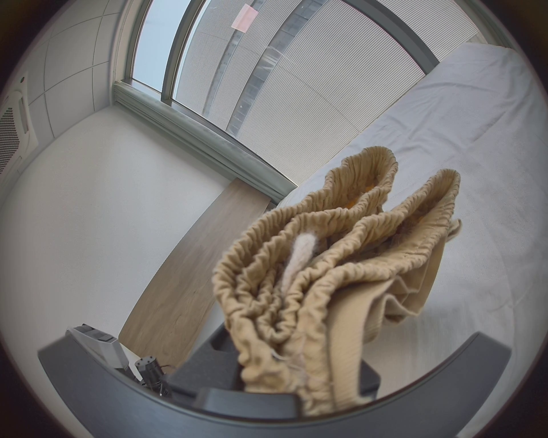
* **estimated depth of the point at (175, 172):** 1.114 meters
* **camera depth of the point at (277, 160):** 1.246 meters
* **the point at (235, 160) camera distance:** 1.164 meters
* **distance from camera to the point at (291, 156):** 1.167 meters
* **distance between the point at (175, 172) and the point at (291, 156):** 1.016 meters
